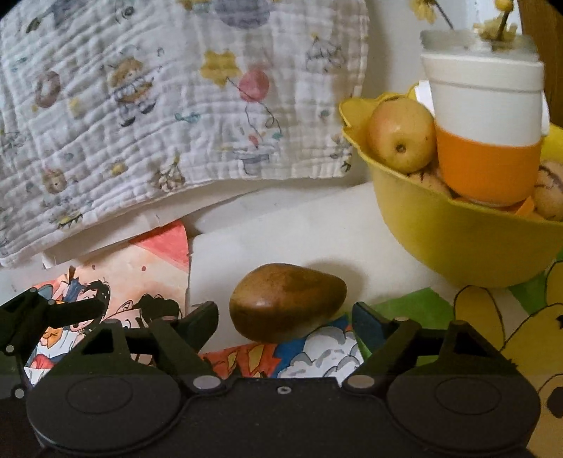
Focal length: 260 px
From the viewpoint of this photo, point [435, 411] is 1.5 inches away.
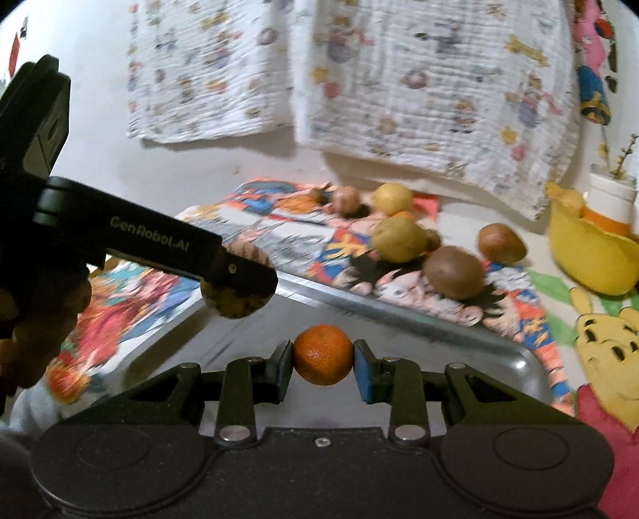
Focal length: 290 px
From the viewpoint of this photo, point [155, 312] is 10.6 inches away.
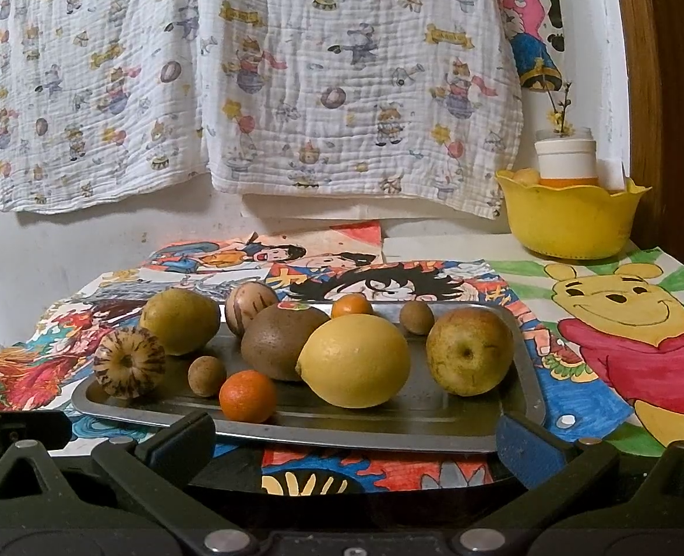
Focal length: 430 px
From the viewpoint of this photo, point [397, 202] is 25.6 inches away.
